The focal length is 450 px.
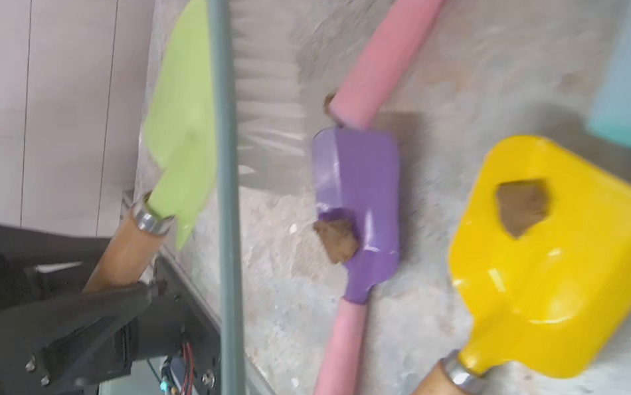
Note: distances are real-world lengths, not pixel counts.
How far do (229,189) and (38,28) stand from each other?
0.67 m

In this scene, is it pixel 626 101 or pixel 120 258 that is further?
pixel 120 258

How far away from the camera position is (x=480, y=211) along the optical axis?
0.23 m

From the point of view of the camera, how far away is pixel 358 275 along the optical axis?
298 mm

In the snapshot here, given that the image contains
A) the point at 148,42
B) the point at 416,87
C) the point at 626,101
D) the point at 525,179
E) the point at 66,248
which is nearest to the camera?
the point at 626,101

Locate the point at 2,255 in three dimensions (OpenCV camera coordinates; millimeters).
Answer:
(-170, 30, 218)

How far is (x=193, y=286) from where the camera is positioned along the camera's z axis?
0.51m

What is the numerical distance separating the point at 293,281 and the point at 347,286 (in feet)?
0.24

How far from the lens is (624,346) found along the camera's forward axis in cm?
20.2

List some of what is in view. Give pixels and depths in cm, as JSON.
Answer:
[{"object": "grey brush", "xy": [222, 51], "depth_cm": 8.6}]

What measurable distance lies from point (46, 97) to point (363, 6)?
54.0cm

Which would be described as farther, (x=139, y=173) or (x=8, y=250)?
(x=139, y=173)

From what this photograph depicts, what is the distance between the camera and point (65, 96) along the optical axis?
627 millimetres

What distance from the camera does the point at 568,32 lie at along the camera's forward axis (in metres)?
0.21

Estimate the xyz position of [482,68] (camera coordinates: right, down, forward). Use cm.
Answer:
(8.1, -6.1, 24.0)

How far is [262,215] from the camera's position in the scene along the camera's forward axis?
1.309ft

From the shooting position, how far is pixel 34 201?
2.134 ft

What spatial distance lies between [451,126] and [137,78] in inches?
22.78
